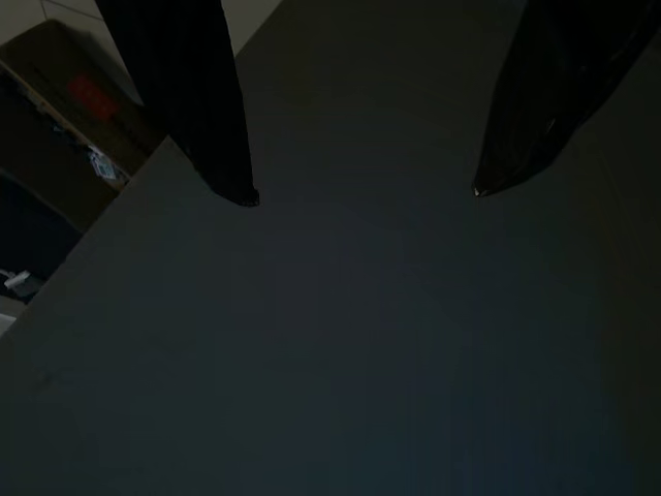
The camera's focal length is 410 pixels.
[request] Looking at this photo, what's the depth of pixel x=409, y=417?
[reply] 21.4 centimeters.
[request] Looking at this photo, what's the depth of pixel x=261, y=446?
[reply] 19.1 centimeters.
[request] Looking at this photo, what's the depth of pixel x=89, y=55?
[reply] 89.5 centimeters.
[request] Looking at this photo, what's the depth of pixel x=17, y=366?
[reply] 19.0 centimeters.
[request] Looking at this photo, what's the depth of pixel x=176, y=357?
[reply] 20.6 centimeters.
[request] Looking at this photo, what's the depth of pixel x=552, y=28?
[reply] 7.1 centimeters.
